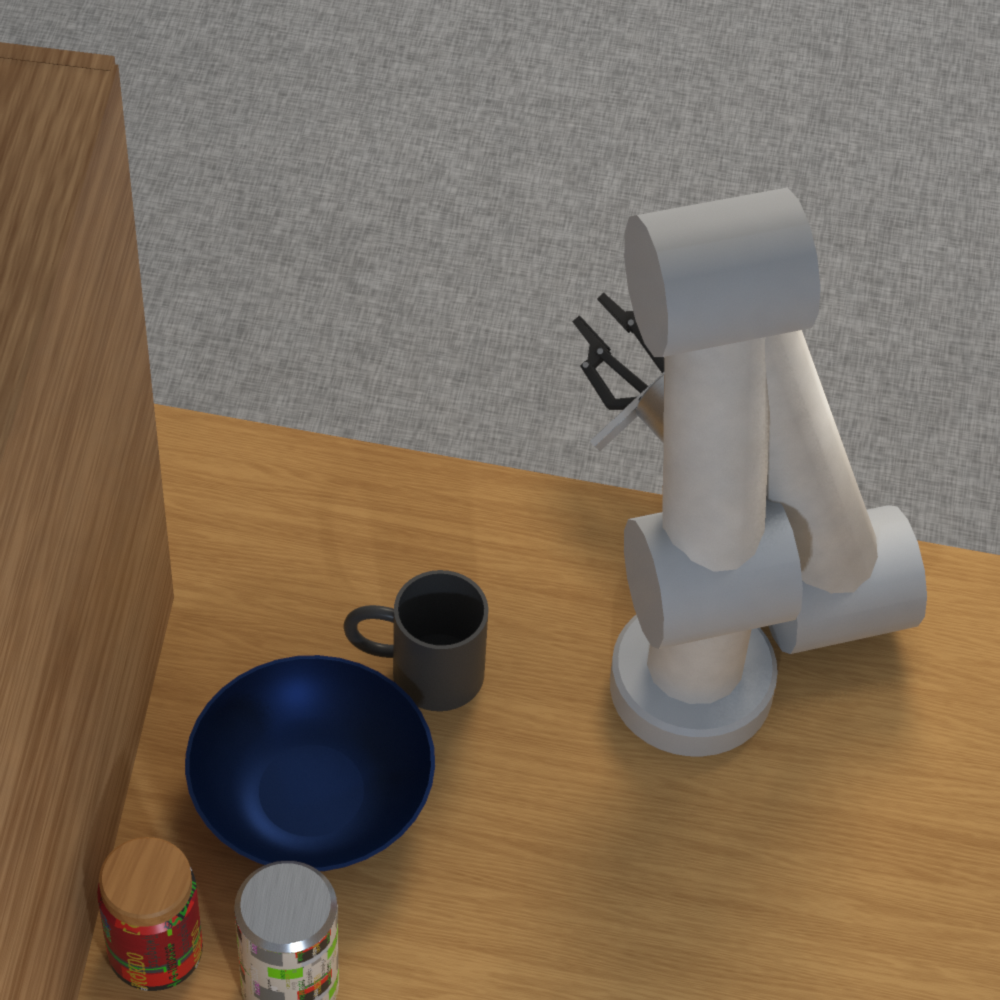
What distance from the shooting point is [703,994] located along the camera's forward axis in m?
1.886

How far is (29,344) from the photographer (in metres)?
1.483

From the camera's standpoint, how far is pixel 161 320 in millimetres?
3212

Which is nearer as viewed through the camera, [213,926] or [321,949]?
[321,949]

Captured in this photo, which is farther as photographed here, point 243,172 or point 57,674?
point 243,172

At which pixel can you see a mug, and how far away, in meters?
[432,638], 2.042 meters

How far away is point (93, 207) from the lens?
158.8cm

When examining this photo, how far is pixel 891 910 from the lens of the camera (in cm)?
192.9

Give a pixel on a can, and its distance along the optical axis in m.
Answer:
(287, 934), 1.766 m

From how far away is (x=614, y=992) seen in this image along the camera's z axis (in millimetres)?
1885

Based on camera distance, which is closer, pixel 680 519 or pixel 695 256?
pixel 695 256

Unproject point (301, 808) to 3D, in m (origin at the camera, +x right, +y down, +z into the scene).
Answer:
(-0.140, 0.218, 1.954)

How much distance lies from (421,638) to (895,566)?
35.0 cm

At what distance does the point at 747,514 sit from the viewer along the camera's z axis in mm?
1834

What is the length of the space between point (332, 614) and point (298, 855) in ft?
0.686

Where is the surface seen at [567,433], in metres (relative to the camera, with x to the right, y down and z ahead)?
(0.077, -0.075, 3.138)

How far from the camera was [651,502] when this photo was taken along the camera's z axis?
2126 mm

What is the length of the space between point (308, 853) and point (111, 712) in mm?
179

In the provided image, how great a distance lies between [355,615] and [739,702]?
0.282 metres
